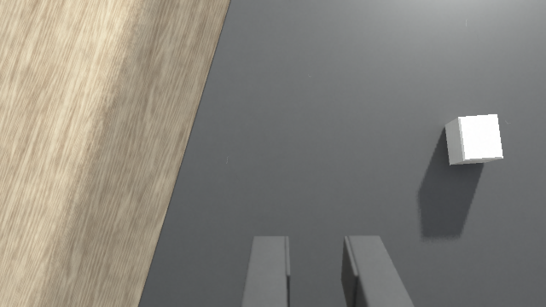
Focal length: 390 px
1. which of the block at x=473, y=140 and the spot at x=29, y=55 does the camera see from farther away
The spot at x=29, y=55
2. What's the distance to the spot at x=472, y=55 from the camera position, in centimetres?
37 cm
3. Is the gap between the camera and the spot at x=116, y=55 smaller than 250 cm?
Yes
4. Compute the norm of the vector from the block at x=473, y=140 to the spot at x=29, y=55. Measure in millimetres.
1528 mm
